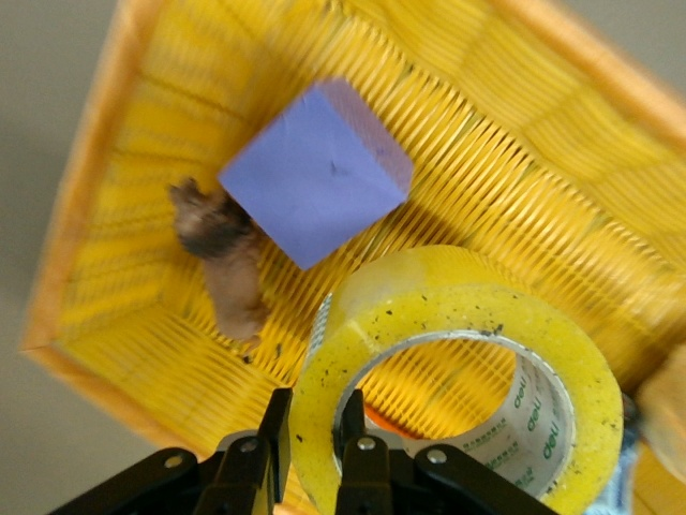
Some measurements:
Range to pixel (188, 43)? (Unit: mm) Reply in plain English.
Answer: Along the camera's viewing axis, pixel (188, 43) is 177mm out.
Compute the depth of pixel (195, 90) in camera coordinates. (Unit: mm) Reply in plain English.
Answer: From the lens, pixel (195, 90) is about 197mm away.
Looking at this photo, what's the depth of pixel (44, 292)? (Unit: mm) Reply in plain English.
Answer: In this image, the depth of pixel (44, 292) is roughly 214mm.
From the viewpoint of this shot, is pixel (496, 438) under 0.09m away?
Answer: no
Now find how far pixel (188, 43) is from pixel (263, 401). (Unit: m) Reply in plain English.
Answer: The straight-line distance between pixel (263, 401) and pixel (188, 43) is 0.214m.
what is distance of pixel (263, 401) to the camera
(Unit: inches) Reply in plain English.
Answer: Pixel (263, 401) has a depth from the camera of 10.9in.
